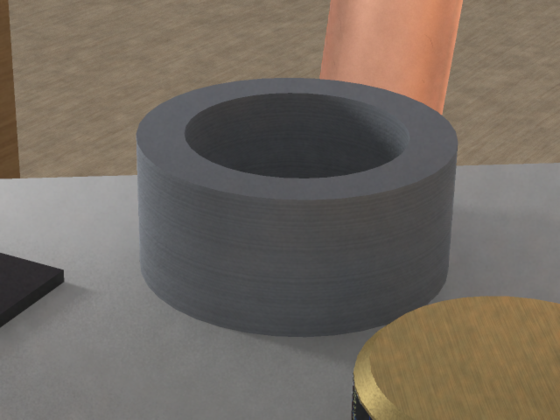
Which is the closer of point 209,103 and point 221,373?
point 221,373

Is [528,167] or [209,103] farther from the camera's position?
[528,167]

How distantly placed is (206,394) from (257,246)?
0.049 meters

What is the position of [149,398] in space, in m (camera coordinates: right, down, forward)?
(-0.038, 0.055, 0.417)

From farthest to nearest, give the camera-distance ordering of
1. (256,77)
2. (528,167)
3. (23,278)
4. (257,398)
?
1. (256,77)
2. (528,167)
3. (23,278)
4. (257,398)

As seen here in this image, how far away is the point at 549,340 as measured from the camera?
0.382 meters

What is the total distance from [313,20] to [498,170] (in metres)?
4.134

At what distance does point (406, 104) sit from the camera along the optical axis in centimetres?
50.5

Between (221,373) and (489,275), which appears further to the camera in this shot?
(489,275)

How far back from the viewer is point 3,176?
180.9 cm

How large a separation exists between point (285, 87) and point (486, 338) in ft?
0.543

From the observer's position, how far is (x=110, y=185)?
553 millimetres

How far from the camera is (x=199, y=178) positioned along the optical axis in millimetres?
443

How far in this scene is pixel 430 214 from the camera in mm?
456

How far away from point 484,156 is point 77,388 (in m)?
3.291

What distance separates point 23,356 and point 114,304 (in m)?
0.042

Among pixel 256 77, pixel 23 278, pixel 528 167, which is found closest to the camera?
pixel 23 278

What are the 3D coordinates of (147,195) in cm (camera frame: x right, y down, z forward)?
(-4.3, -0.5, 46.4)

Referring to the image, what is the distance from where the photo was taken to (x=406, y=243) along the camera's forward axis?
1.479 ft

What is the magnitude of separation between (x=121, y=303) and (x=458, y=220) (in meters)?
0.136

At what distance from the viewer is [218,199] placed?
17.19 inches

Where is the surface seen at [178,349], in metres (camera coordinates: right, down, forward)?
(-0.032, 0.044, 0.443)

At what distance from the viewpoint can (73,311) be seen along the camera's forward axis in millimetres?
463
